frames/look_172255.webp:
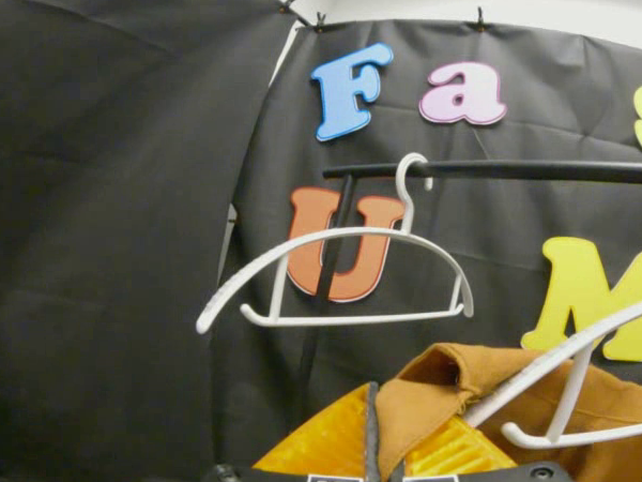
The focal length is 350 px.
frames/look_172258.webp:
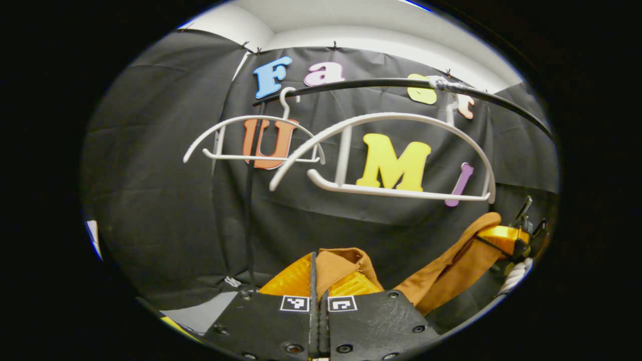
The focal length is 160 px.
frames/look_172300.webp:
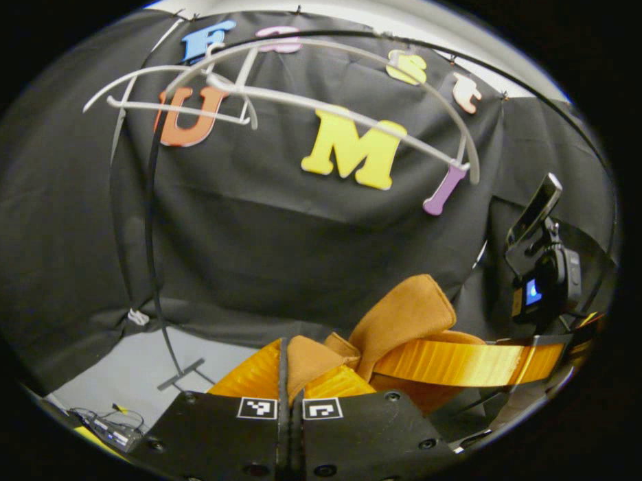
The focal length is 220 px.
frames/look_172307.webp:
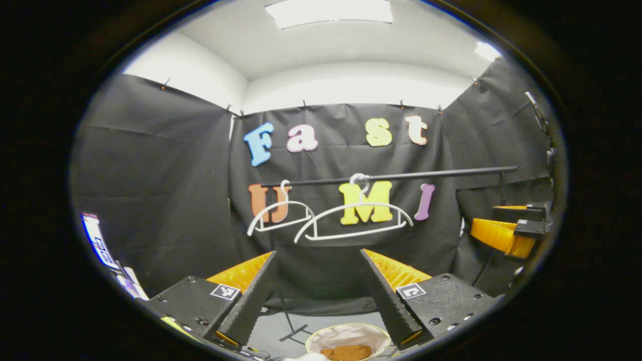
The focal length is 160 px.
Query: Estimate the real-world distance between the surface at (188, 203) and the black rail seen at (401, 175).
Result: 1039 mm
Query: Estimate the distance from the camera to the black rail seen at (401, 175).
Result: 360 mm
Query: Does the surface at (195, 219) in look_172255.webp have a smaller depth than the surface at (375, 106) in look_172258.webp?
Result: No
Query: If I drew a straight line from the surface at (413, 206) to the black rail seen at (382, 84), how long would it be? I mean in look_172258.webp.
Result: 659 mm
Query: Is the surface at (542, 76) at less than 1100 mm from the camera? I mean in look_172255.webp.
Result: Yes
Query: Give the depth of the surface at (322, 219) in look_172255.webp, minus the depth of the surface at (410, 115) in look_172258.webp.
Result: 679 mm
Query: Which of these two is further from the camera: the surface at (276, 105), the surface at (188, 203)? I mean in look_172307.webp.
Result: The surface at (276, 105)
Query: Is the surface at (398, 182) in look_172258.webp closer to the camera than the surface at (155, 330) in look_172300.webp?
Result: Yes
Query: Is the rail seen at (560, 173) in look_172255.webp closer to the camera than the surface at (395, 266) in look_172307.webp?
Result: No
